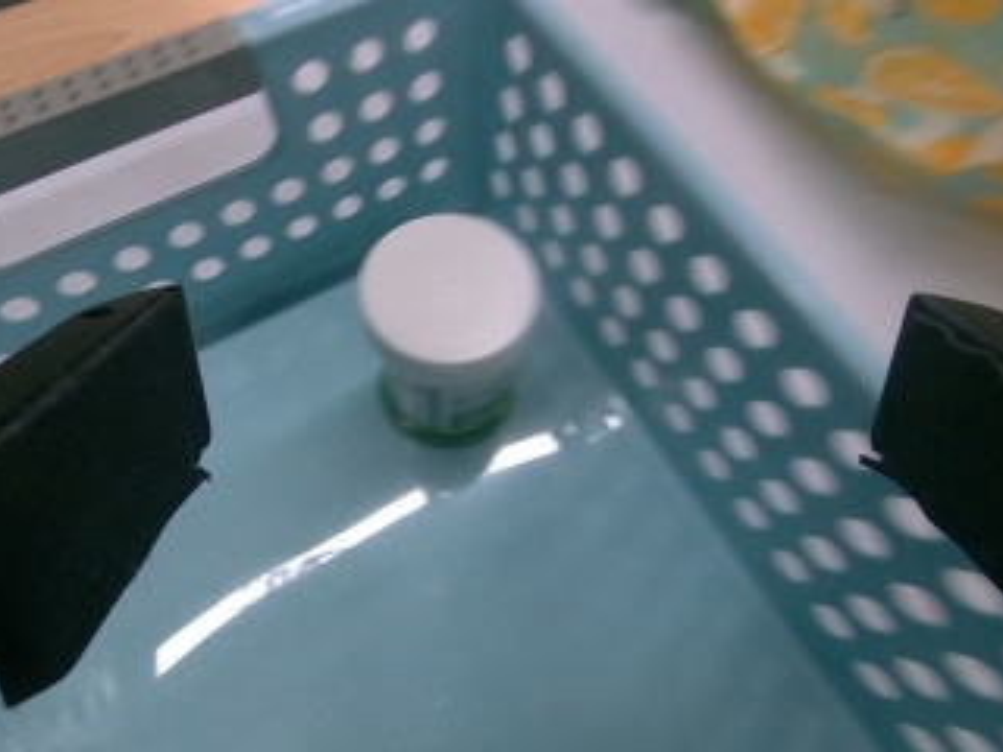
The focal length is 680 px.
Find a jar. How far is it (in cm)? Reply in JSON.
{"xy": [449, 314], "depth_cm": 15.0}
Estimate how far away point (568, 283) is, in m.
0.20
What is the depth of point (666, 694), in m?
0.17
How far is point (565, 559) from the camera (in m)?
0.18
